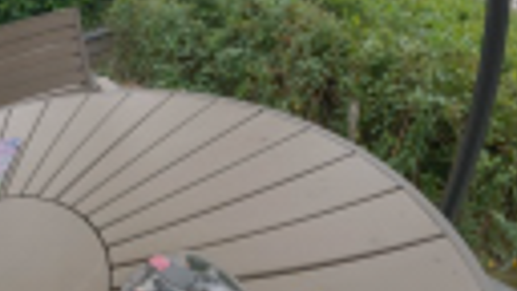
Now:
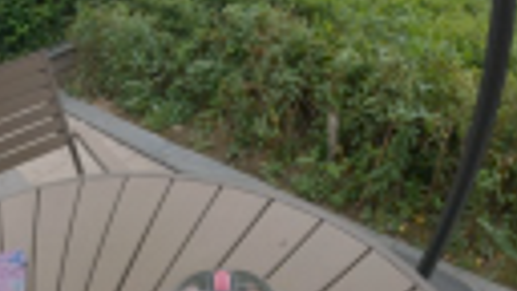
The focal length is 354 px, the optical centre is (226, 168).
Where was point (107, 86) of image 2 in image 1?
[138, 70]
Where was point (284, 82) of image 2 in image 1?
[308, 70]
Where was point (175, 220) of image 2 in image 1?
[164, 120]
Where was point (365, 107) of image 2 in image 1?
[385, 95]
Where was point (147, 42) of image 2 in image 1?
[180, 27]
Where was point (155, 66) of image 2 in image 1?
[186, 51]
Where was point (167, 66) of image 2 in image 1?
[198, 52]
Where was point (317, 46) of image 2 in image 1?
[342, 38]
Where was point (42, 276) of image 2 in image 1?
[30, 154]
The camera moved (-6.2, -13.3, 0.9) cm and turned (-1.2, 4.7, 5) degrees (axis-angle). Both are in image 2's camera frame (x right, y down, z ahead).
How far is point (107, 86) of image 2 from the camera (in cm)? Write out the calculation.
In image 1: (138, 70)
Lens distortion: too large to triangulate
Estimated depth ≈ 257.4 cm
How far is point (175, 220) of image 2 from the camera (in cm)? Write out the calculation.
In image 1: (164, 120)
Lens distortion: small
With the camera's turn undone = (164, 120) rotated by (1.2, -4.7, -5) degrees = (129, 118)
Shift in y = 118 − 220 = -102 px
Pixels from centre = 118 − 168 = -50 px
Depth = (focal length × move down − pixels from centre × move ahead) ÷ shift = (354 × (-13.3) − (-50) × 0.9) ÷ (-102) = (-4708.2 − (-45)) ÷ (-102) = -4663.2 ÷ (-102) = 45.7 cm
